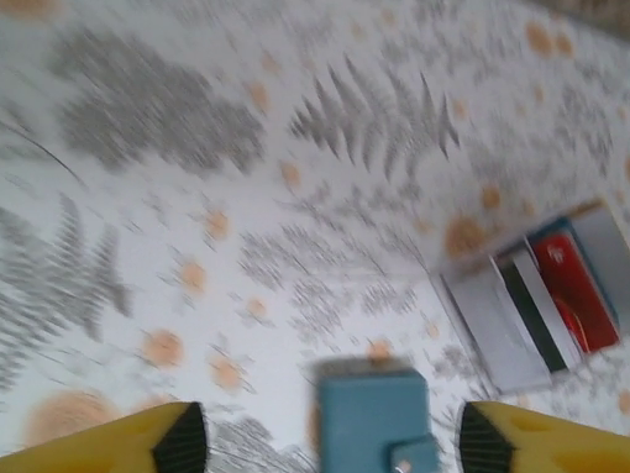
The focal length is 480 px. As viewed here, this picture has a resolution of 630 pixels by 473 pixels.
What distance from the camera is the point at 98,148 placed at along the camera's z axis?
27.3 cm

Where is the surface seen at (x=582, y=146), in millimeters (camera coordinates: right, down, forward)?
(272, -92, 483)

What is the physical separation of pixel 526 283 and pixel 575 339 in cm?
5.4

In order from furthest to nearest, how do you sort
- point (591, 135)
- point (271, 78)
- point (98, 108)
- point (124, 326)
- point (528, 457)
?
point (591, 135) > point (271, 78) > point (98, 108) > point (124, 326) > point (528, 457)

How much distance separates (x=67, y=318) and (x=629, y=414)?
1.493 feet

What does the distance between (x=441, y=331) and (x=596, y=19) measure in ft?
1.506

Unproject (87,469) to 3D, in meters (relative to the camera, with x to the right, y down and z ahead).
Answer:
(-0.034, 0.034, 0.070)

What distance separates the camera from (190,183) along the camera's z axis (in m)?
0.291

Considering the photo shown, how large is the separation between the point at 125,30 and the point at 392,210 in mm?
211

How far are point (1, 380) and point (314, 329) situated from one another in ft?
0.545

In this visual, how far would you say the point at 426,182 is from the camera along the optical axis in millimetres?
377

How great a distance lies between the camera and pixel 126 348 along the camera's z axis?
0.829ft

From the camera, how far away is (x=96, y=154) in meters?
0.272

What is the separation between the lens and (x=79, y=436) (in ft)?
0.246

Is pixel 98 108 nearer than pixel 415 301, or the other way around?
pixel 98 108

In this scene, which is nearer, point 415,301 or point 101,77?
point 101,77

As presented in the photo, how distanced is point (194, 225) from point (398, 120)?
18.6cm

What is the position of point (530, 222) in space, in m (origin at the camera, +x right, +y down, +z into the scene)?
(0.190, -0.012, 0.419)

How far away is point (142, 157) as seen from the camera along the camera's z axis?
283 mm

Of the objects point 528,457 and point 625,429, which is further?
point 625,429

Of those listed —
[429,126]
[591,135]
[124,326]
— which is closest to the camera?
[124,326]

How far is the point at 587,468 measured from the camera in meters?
0.068

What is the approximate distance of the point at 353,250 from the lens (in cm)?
33.0
